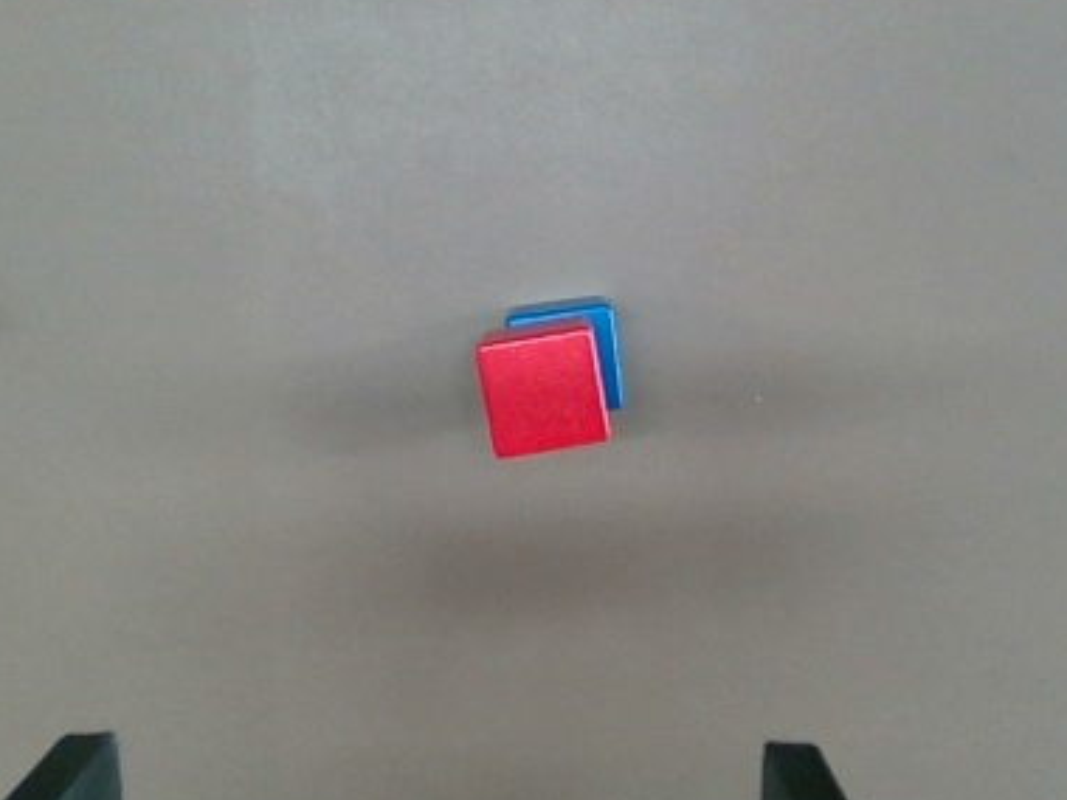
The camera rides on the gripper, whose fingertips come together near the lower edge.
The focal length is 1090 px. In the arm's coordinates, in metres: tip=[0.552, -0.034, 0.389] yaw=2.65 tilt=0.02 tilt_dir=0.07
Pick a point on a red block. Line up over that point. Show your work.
Red block: pixel (536, 370)
Where the gripper would land: (502, 422)
Offset right in the image ≈ 0.015 m
Offset up in the image ≈ 0.021 m
Image right, in the arm's axes = (cos(yaw), sin(yaw)) = (cos(2.65), sin(2.65)) = (-0.882, 0.472)
Image up, in the arm's axes = (-sin(yaw), cos(yaw)) = (-0.472, -0.882)
Move = offset right · image right + offset up · image up = 0.015 · (-0.882, 0.472) + 0.021 · (-0.472, -0.882) = (-0.023, -0.011) m
New position = tip + move = (0.552, -0.034) + (-0.023, -0.011) = (0.529, -0.045) m
Distance to move = √((-0.023)² + (-0.011)²) = 0.025 m
Lined up already (within 0.02 m)? 0.025 ≥ 0.02, so no
